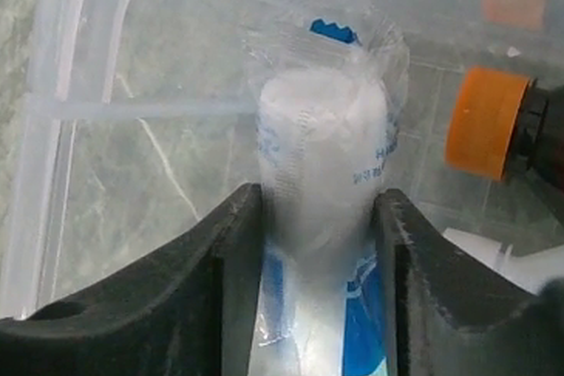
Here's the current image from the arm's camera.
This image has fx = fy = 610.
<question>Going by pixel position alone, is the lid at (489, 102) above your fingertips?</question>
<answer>Yes.</answer>
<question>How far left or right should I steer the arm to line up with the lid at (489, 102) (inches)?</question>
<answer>Best guess: 1.6 inches to the right.</answer>
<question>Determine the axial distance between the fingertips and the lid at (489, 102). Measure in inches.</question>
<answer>I'd say 1.0 inches.</answer>
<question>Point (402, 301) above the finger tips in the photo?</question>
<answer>No.</answer>
